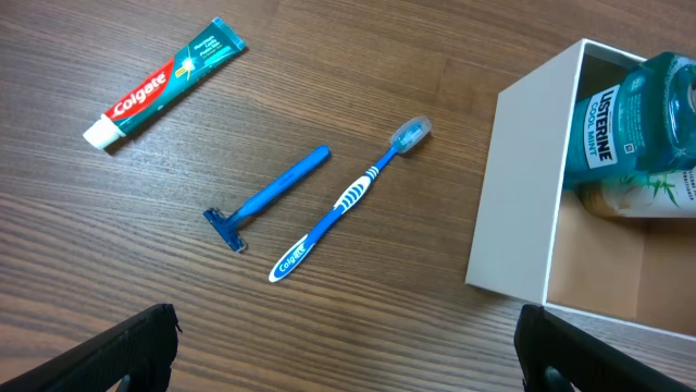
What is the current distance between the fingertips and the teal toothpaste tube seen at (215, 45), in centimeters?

27.6cm

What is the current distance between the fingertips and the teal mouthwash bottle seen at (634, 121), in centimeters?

21.8cm

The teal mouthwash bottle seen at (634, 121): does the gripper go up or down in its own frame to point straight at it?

up

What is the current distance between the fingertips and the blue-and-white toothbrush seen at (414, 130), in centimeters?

23.3cm

